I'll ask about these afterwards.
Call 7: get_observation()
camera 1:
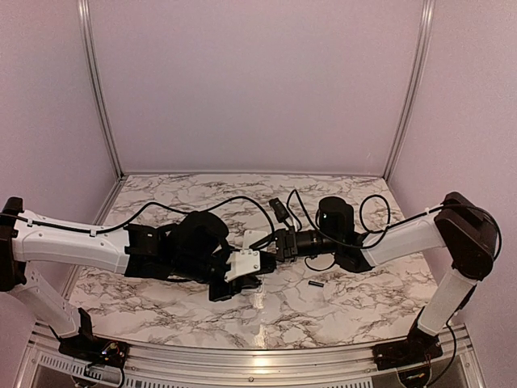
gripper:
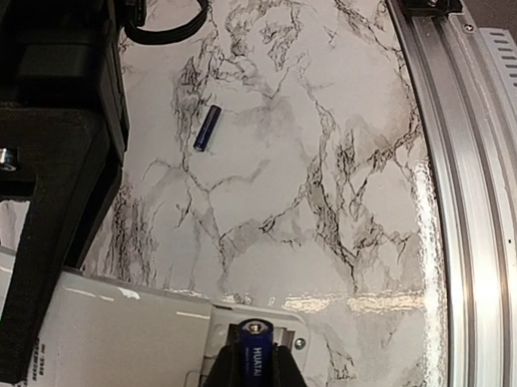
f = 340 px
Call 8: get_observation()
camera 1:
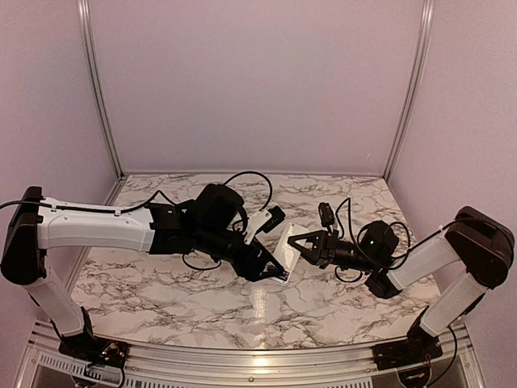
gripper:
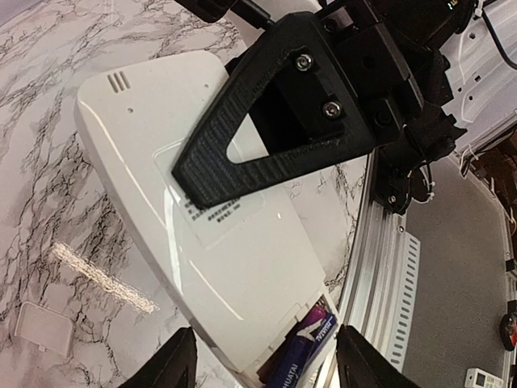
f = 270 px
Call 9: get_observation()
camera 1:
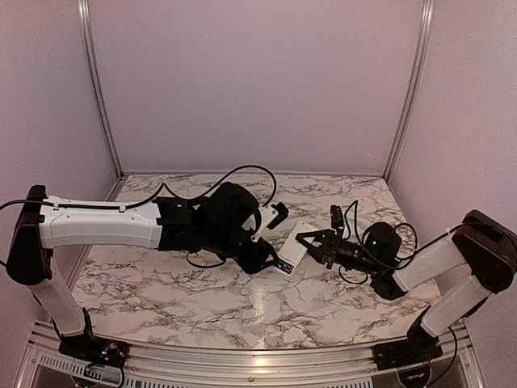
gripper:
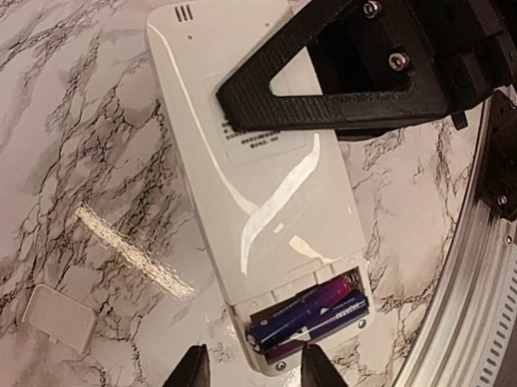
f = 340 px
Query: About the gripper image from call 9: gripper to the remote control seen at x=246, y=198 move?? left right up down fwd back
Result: Head 0.3 centimetres to the left, 4.0 centimetres up and 3.1 centimetres forward.
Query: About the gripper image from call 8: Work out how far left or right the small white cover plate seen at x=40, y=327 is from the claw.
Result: About 20.2 centimetres to the left.
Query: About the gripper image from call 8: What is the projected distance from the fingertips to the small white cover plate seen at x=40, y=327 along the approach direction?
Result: Something like 4.4 centimetres.
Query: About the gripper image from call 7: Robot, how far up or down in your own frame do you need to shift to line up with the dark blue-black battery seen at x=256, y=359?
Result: About 1.0 centimetres up.
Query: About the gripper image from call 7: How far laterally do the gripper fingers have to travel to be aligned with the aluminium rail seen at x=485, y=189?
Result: 17.7 centimetres to the right, roughly.
